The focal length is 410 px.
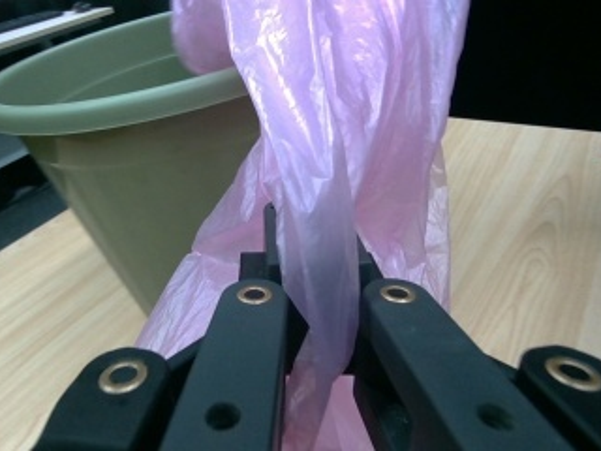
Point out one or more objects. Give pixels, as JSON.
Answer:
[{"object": "pink plastic bag", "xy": [340, 121]}]

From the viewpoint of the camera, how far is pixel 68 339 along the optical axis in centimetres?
31.7

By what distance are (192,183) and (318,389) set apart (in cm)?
12.2

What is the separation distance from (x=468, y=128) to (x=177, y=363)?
515 mm

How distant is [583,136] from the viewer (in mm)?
459

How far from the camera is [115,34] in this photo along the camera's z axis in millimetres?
299

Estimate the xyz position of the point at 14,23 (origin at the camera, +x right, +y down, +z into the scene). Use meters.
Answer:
(-1.071, -0.757, 1.432)

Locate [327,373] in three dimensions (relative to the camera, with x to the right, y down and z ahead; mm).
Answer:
(6, 31, 86)

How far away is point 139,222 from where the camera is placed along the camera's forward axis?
196 millimetres

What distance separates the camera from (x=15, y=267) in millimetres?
406

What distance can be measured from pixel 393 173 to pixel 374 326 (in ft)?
0.183

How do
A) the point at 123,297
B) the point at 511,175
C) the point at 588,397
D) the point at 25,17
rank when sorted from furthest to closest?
the point at 25,17
the point at 511,175
the point at 123,297
the point at 588,397

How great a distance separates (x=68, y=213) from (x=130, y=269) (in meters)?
0.316

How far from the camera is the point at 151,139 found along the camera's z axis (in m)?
0.162

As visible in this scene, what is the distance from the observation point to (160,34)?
1.029 ft

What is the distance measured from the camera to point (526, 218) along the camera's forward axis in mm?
364

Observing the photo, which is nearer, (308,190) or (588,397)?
(588,397)

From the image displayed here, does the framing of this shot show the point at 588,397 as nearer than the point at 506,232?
Yes
